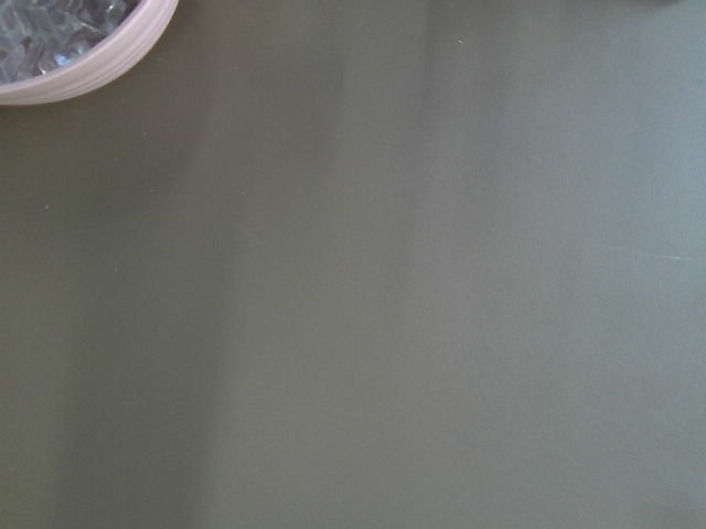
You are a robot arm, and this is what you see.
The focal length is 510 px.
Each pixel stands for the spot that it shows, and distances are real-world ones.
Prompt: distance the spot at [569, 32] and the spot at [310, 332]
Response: That's roughly 10.6 in.

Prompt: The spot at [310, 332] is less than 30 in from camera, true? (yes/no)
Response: yes

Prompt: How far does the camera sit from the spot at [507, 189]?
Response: The spot at [507, 189] sits about 13.5 in away.

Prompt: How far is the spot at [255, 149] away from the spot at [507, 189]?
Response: That's roughly 6.7 in.

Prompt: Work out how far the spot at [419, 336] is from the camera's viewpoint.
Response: About 13.3 in from the camera.

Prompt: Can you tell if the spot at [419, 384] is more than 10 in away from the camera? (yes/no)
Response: yes

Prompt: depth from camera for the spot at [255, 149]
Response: I'd estimate 13.1 in.

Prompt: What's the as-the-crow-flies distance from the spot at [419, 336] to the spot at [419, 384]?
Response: Roughly 1.2 in in a straight line.

